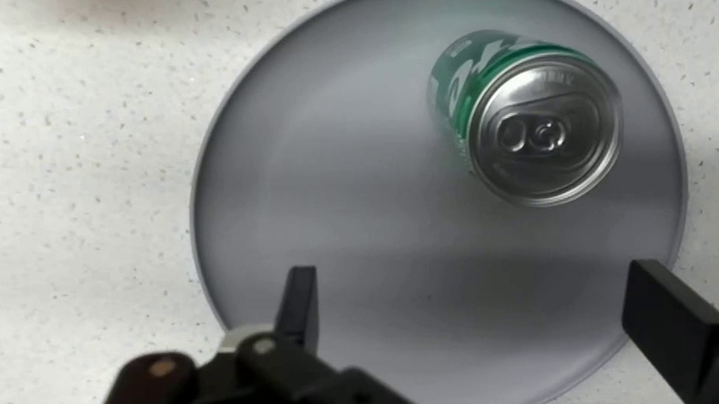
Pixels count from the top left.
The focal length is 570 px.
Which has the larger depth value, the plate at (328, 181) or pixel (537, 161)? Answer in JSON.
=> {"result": "plate at (328, 181)"}
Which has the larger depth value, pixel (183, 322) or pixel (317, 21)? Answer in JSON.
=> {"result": "pixel (183, 322)"}
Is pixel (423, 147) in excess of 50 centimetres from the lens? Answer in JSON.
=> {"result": false}
